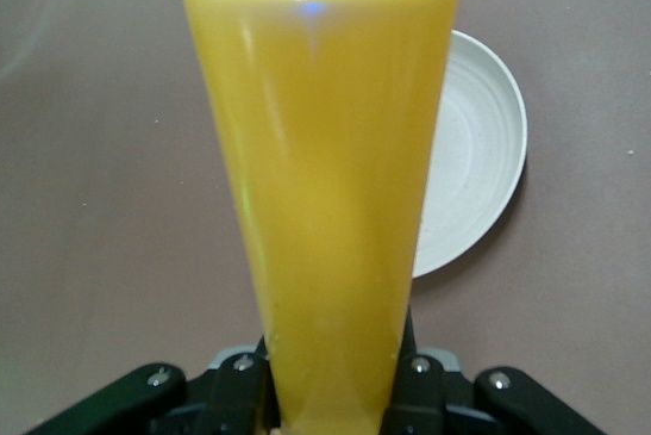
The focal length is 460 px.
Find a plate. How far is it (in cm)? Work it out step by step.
Position in the image: (481, 135)
Edge pixels: (462, 253), (494, 54)
Apparent span = √((494 − 462)² + (253 − 54)²) = 202 px
Actual span ≈ 13.7 cm
Distance = focal length × actual span ÷ apparent span = 460 × 13.7 ÷ 202 = 31.2 cm
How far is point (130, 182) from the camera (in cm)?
44.8
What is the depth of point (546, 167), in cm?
30.3
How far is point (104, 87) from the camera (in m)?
0.520
